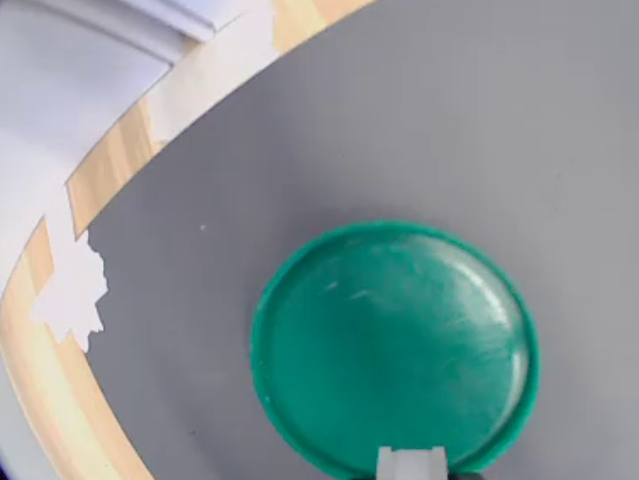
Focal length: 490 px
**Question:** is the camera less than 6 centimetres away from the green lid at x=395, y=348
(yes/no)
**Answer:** No

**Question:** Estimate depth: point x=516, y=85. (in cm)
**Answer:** 13 centimetres

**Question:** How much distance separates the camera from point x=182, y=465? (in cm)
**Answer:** 17 centimetres

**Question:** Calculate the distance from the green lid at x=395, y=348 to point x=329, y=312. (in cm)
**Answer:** 2 centimetres

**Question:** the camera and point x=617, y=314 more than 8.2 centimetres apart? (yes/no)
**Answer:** Yes

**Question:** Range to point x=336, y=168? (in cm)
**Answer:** 14 centimetres

